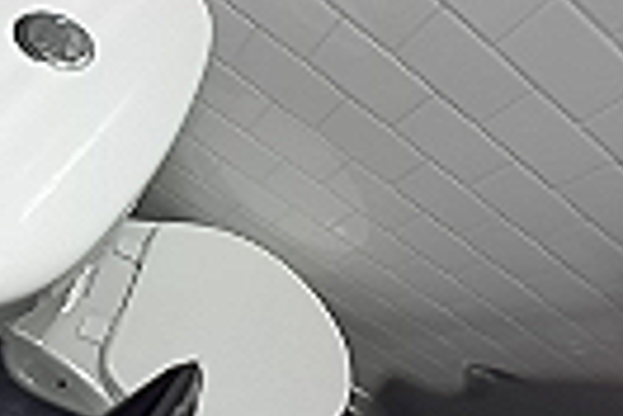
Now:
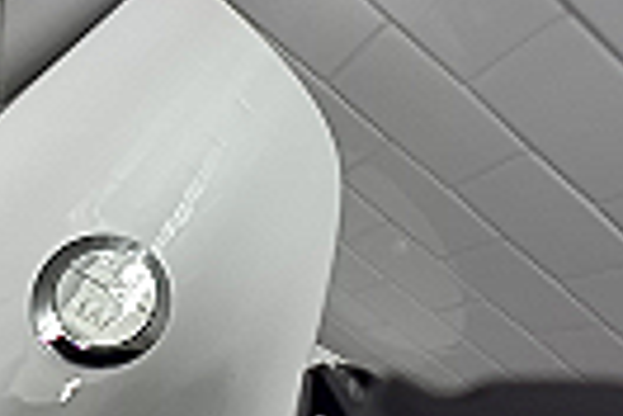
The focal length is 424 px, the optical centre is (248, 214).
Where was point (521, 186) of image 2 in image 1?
[347, 50]
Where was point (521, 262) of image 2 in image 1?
[363, 115]
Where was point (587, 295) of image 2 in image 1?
[409, 133]
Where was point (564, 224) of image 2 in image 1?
[379, 75]
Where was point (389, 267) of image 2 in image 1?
[280, 146]
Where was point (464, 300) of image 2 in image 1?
[337, 162]
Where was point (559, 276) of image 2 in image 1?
[388, 121]
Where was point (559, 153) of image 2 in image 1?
[362, 17]
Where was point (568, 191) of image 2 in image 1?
[375, 47]
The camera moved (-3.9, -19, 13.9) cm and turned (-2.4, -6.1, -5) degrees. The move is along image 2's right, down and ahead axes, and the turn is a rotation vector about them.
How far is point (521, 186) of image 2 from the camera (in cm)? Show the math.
Same point in image 1: (347, 50)
Lens distortion: small
Without the rotation = (347, 50) rotated by (2.4, 6.1, 5) degrees = (414, 35)
Parallax in y = 35 - 186 = -151 px
Pixels from centre = 35 - 214 = -179 px
Depth = (focal length * move down - pixels from centre * move ahead) / parallax = (424 * (-19) - (-179) * 13.9) / (-151) = (-8056 - (-2488.1)) / (-151) = -5567.9 / (-151) = 36.9 cm
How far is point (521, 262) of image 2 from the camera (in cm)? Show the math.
Same point in image 1: (363, 115)
Lens distortion: small
Without the rotation = (363, 115) rotated by (2.4, 6.1, 5) degrees = (424, 105)
Parallax in y = 105 - 262 = -157 px
Pixels from centre = 105 - 214 = -109 px
Depth = (focal length * move down - pixels from centre * move ahead) / parallax = (424 * (-19) - (-109) * 13.9) / (-157) = (-8056 - (-1515.1)) / (-157) = -6540.9 / (-157) = 41.7 cm
